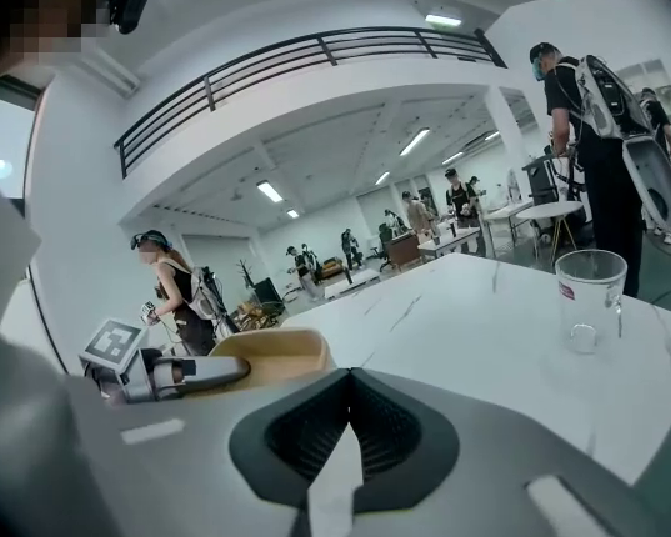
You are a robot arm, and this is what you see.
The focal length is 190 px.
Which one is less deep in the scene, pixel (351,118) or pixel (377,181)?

Measured from the camera, the closer of pixel (351,118) and pixel (377,181) is pixel (351,118).

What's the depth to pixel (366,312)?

Along the camera's viewing axis, pixel (366,312) is 0.49 meters out.

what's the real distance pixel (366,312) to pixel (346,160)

Between pixel (366,312) and pixel (346,160), the distance is 4.46 meters.

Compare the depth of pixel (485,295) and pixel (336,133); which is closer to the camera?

When pixel (485,295) and pixel (336,133) are compared by distance to the camera, the closer is pixel (485,295).

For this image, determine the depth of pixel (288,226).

Pixel (288,226) sits 5.11 meters from the camera.

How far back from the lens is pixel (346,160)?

Pixel (346,160) is at a depth of 4.09 meters.

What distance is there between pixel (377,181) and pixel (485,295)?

Measured point to point, pixel (377,181) and pixel (485,295) are 5.26 meters apart.

